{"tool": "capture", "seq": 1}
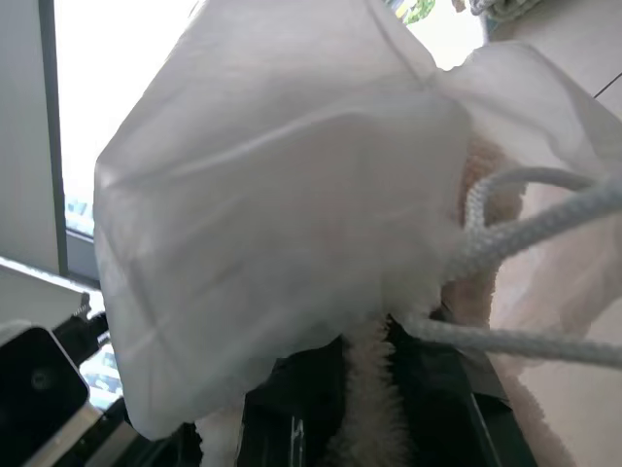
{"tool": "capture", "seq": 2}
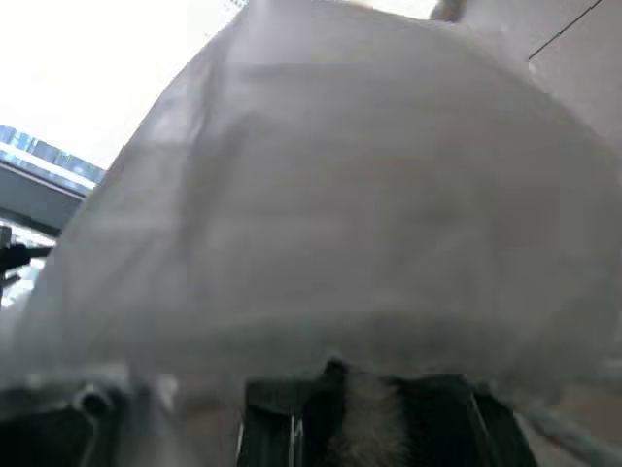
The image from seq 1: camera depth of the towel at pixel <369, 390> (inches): 2.5
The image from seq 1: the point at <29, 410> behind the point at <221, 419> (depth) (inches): 2.4
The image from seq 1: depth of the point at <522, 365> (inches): 2.9
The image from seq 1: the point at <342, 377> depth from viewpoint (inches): 2.5
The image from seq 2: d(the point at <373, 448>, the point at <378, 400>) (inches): 0.3
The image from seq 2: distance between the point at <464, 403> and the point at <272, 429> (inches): 1.2
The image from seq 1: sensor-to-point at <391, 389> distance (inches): 2.5
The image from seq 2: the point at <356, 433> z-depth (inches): 2.7
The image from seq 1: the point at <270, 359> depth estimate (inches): 2.6
